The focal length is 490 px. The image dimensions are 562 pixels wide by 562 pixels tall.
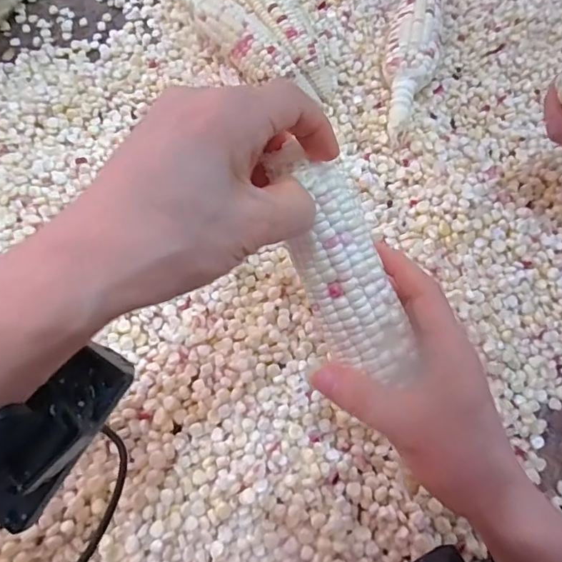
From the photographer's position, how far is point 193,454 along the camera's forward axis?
357 millimetres

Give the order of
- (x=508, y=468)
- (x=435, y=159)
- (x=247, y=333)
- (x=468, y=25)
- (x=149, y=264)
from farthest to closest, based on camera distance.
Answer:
(x=468, y=25) → (x=435, y=159) → (x=247, y=333) → (x=508, y=468) → (x=149, y=264)

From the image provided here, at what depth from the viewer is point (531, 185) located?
1.396ft

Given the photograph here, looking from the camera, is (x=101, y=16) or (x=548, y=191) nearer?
(x=548, y=191)

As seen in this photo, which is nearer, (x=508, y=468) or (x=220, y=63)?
(x=508, y=468)

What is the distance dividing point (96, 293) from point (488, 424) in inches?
7.16

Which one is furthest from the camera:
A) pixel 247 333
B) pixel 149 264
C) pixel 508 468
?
pixel 247 333

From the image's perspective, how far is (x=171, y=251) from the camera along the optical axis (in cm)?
15.7

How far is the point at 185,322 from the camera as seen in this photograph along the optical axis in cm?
38.8

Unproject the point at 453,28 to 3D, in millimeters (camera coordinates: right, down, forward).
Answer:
(182, -267, 485)

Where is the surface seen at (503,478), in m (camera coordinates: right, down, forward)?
(0.102, 0.090, 0.225)

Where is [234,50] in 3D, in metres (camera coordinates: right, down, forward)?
(-0.041, -0.207, 0.422)

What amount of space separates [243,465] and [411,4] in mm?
435

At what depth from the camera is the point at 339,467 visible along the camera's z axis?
1.153 feet

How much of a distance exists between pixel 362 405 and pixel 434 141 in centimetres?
28.6

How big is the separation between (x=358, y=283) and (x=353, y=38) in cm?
35.2

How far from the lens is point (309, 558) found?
0.335 meters

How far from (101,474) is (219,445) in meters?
0.082

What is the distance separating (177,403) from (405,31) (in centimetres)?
37.7

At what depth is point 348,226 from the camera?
223mm

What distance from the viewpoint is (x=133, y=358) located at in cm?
37.8

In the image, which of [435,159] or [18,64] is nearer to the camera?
[435,159]

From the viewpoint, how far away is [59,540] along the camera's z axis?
0.338 metres
